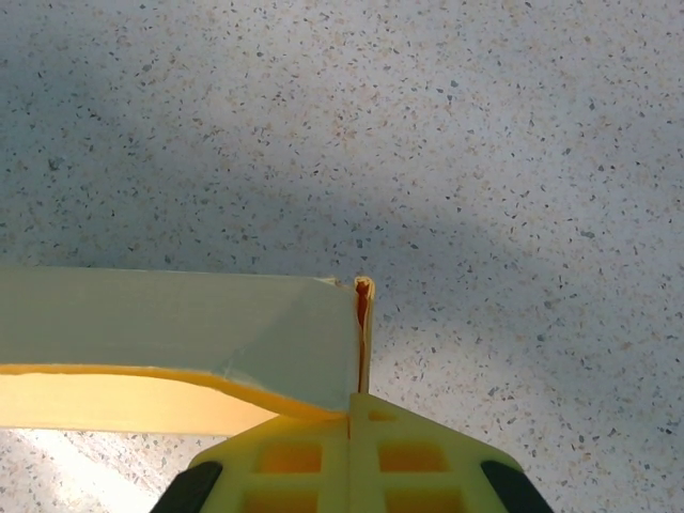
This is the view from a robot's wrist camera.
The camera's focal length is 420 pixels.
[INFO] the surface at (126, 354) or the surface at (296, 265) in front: The surface at (126, 354)
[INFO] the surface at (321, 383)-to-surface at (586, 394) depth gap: 4.8in
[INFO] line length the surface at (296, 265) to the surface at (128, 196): 3.8in
